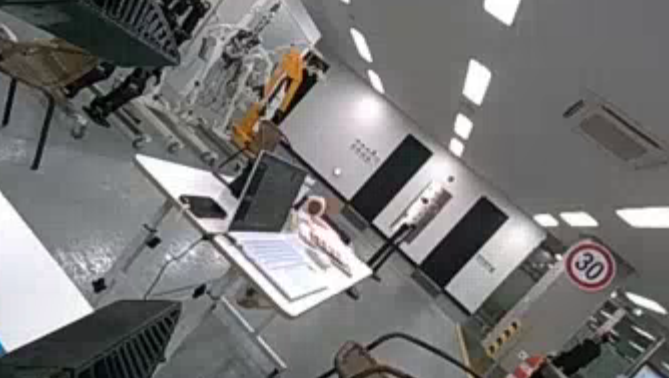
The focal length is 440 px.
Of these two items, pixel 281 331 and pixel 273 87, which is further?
pixel 273 87

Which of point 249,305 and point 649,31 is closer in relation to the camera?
point 249,305

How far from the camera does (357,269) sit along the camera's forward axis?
74.22 inches

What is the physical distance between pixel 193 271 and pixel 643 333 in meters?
9.680

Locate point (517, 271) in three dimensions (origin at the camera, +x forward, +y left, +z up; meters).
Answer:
(8.984, -3.793, -1.700)

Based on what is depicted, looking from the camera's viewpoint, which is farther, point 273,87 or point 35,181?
point 273,87

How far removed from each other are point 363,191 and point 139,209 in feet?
21.023

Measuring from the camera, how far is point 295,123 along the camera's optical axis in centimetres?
844.9

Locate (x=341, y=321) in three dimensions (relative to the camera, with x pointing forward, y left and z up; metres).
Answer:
(3.641, -0.059, -1.101)

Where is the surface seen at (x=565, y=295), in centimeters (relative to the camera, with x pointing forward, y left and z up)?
(711.0, -379.8, -174.5)

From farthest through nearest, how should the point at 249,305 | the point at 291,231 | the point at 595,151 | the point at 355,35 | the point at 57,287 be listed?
the point at 355,35, the point at 595,151, the point at 291,231, the point at 249,305, the point at 57,287

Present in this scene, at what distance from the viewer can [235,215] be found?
1.124 metres

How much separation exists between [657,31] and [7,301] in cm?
315.7

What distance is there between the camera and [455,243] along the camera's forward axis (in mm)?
8943

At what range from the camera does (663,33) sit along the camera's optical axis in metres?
2.433

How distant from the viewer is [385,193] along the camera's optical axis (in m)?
8.769

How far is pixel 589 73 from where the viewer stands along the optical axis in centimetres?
330.6

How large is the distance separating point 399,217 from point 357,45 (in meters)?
3.504

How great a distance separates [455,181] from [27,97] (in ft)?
24.860

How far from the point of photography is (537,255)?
896.8 cm

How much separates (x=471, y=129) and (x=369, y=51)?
6.987 feet

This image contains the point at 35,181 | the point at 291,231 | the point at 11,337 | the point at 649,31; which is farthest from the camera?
the point at 649,31

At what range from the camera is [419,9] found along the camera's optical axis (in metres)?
4.593
